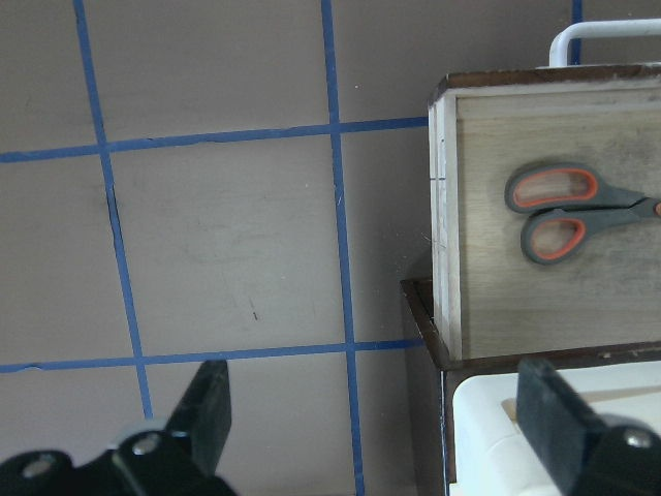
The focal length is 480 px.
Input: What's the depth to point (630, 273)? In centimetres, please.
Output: about 38.4 centimetres
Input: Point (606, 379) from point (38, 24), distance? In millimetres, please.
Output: about 574 millimetres
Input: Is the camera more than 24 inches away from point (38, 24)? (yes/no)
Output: no
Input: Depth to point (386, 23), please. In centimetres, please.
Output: about 46.6 centimetres
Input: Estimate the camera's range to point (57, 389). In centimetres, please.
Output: about 55.1 centimetres
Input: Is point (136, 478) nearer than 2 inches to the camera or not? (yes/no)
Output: no
